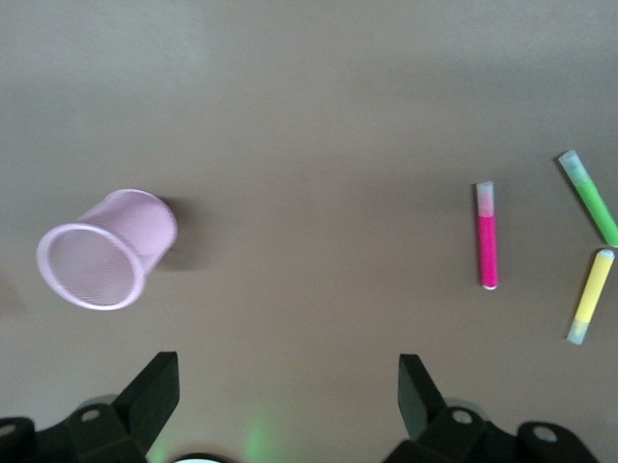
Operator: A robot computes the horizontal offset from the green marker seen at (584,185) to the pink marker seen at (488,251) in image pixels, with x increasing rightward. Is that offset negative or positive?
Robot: Negative.
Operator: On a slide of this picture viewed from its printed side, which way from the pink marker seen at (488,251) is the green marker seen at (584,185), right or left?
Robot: Right.
